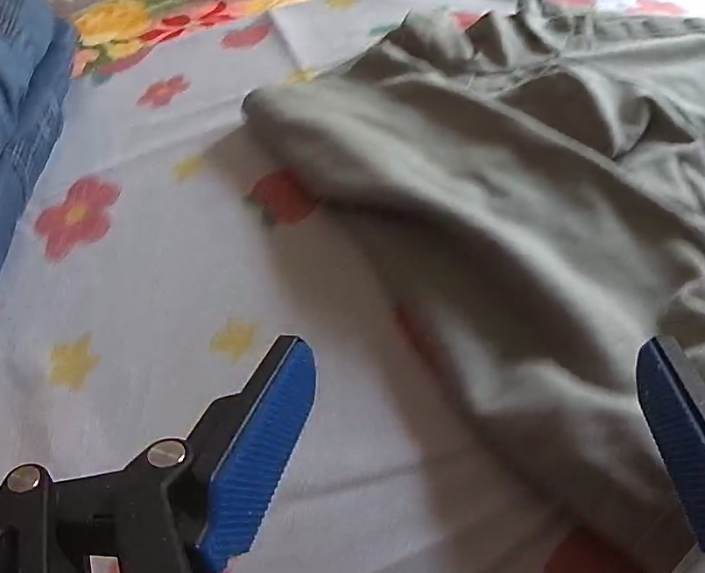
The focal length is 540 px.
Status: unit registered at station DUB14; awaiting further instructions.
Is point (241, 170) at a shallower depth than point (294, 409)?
No
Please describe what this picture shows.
The picture shows a rumpled grey-green garment lying on a white sheet printed with flowers and stars, with blue fabric at the left and an open gripper in the foreground.
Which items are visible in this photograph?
A grey-green garment, some blue fabric, a patterned sheet and two gripper fingers are visible.
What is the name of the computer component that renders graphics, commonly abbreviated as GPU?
The graphics processing unit.
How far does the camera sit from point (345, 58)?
11.4 in
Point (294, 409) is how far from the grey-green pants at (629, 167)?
6.6 in
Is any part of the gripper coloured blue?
Yes, its finger pads.
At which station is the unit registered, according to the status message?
Station DUB14.
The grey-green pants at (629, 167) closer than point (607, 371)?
No
